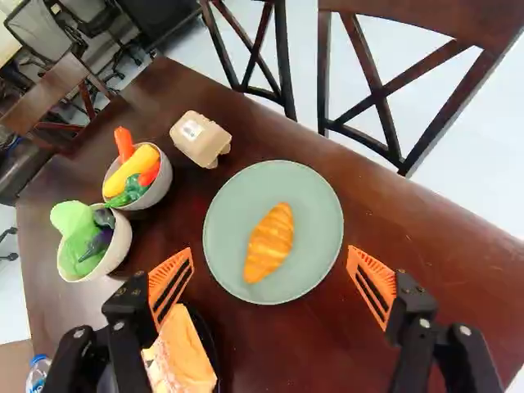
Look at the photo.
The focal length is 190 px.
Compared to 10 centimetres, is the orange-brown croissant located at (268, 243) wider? No
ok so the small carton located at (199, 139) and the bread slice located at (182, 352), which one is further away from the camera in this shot The small carton
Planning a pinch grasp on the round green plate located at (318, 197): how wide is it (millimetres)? 257 millimetres
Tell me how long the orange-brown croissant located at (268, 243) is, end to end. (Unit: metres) 0.126 metres
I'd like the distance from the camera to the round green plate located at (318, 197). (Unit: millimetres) 342 millimetres
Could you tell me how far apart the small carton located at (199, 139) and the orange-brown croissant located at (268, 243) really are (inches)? 10.5 inches
